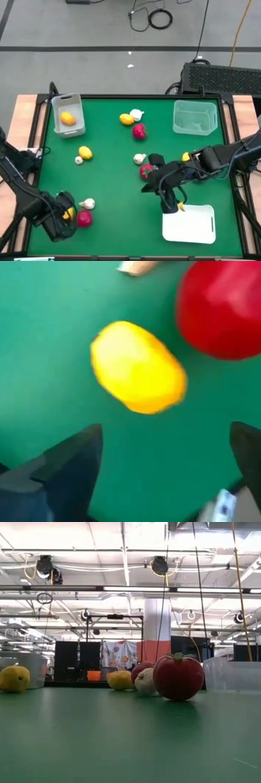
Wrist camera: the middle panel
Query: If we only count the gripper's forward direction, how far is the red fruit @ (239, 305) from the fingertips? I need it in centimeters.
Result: 3.0 centimeters
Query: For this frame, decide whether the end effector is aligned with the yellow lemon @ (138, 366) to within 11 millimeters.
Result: no
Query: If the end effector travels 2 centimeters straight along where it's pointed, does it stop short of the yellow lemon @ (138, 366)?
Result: yes
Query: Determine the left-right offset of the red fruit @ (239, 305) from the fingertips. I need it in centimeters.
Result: right: 3.8 centimeters
